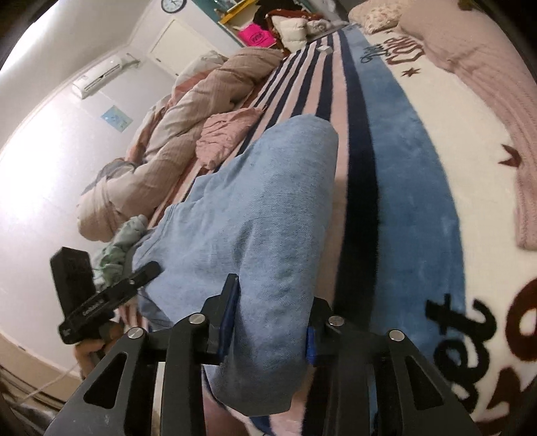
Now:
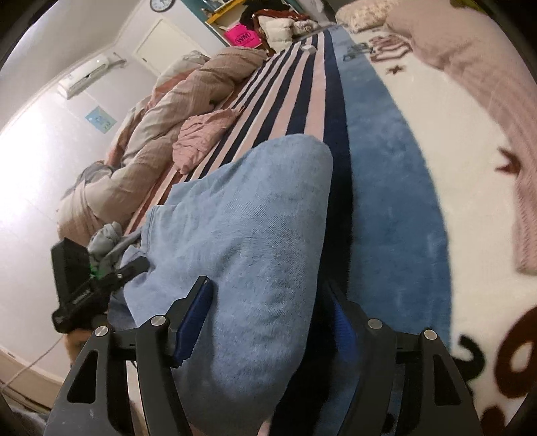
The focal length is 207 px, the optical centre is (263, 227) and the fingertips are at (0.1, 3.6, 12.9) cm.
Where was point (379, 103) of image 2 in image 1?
[397, 104]
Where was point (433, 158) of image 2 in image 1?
[445, 153]
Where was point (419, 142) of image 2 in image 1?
[433, 139]
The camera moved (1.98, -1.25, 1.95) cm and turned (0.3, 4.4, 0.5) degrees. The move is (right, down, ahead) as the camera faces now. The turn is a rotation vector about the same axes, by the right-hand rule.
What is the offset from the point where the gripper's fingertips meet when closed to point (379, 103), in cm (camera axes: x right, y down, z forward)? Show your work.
Same point in image 1: (397, 104)
Lens distortion: too large to triangulate
Depth by eye ≈ 18.7 cm
Right of the camera ≈ 14.0 cm
Down from the camera ≈ -15.0 cm
Offset = (right, down, depth) - fingertips = (14.0, -15.0, 18.7) - (0.1, 3.6, 12.9) = (13.9, -18.6, 5.8) cm
Is that point where the fingertips would close? no
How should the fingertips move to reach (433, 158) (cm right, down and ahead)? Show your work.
Same point in image 1: (445, 153)
Lens distortion: too large to triangulate
Depth by eye ≈ 11.5 cm
Right of the camera ≈ 13.4 cm
Down from the camera ≈ -5.5 cm
Offset = (right, down, depth) - fingertips = (13.4, -5.5, 11.5) - (0.1, 3.6, 12.9) = (13.3, -9.1, -1.4) cm
Is that point where the fingertips would close? no
